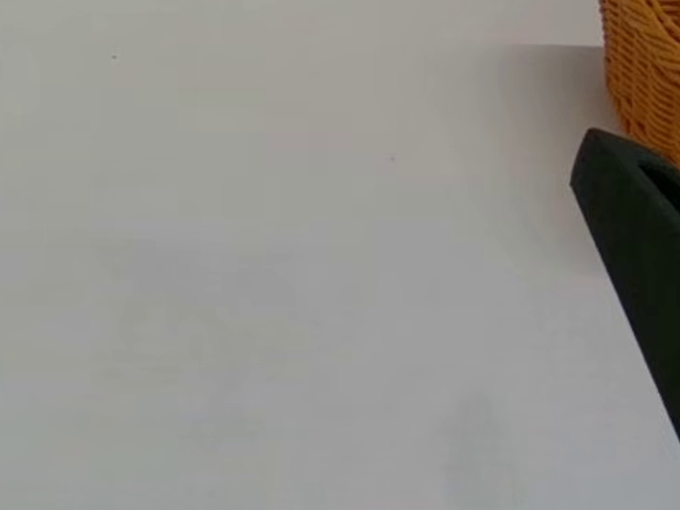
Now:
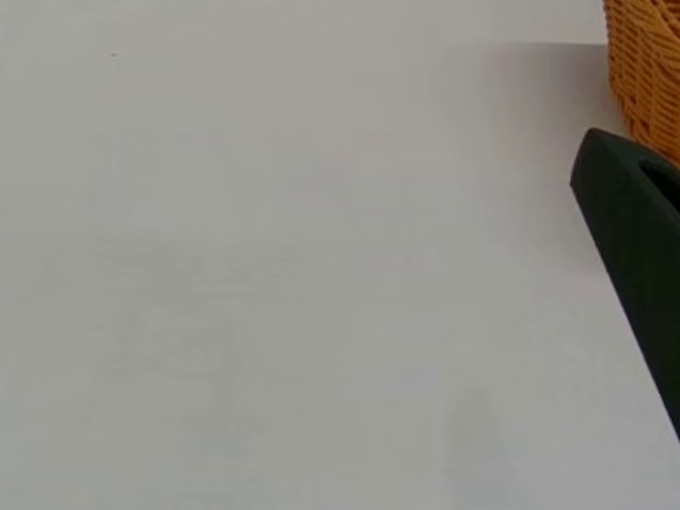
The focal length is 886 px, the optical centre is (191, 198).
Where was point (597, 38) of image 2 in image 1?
[593, 40]
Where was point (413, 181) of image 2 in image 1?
[411, 182]
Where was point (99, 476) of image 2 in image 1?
[98, 476]
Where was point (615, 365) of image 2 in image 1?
[611, 365]
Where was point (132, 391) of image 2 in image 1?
[130, 392]
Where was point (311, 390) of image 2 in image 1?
[309, 390]
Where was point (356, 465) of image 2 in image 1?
[354, 465]
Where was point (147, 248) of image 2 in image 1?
[145, 249]
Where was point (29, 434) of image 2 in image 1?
[28, 434]
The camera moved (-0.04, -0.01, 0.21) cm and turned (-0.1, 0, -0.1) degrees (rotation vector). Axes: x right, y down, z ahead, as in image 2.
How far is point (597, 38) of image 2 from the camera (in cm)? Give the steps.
Same point in image 1: (593, 40)
Lens distortion: small
With the camera's turn undone = (593, 40) rotated by (0.1, 0, 0.1) degrees = (593, 39)
Parallax in x = 593 - 597 = -4 px, too small to triangulate
Depth ≈ 56.1 cm
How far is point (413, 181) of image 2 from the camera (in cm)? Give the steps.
Same point in image 1: (411, 182)
Lens distortion: small
With the camera's turn undone = (411, 182) rotated by (0.1, 0, 0.1) degrees = (411, 181)
Parallax in x = 411 - 413 = -2 px, too small to triangulate
Depth ≈ 44.7 cm
